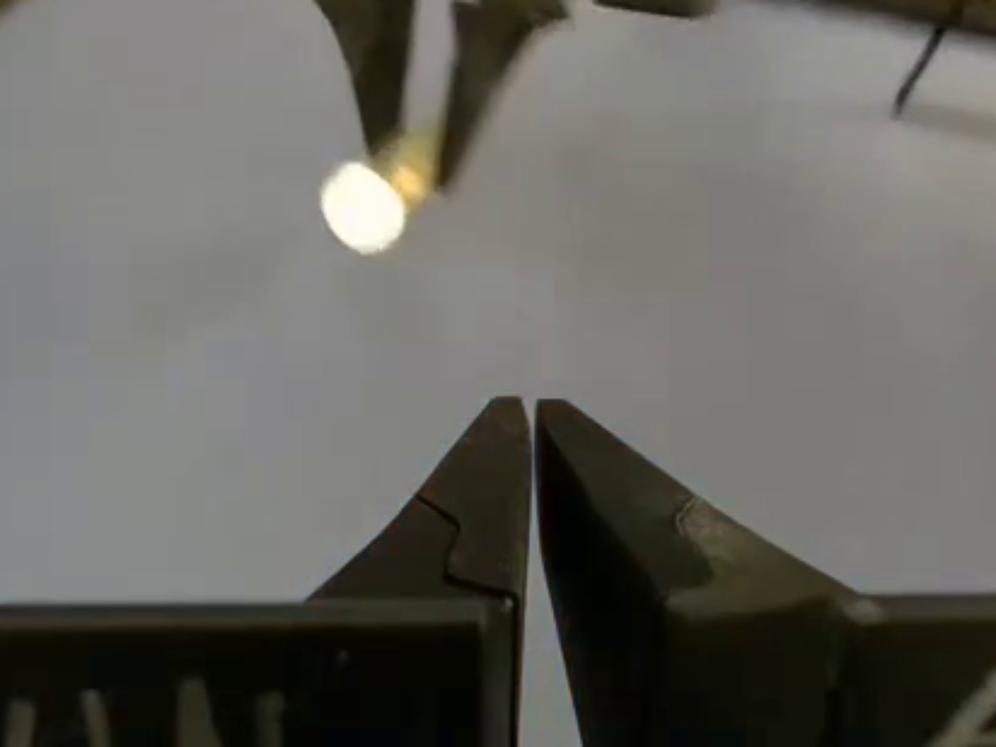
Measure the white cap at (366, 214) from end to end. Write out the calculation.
Physical size ~ 3.0 cm
Endpoints: (328, 176), (393, 241)
Size in the image = sqrt((393 - 328)**2 + (241 - 176)**2) = 92 px
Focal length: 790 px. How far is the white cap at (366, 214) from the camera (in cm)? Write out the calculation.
Depth = focal length * physical size / size in the image = 790 * 3.0 / 92 = 25.8 cm
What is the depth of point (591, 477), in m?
0.08
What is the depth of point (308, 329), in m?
0.30
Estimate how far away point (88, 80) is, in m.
0.39
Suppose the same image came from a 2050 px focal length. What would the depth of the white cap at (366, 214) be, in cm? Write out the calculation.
Depth = focal length * physical size / size in the image = 2050 * 3.0 / 92 = 66.8 cm
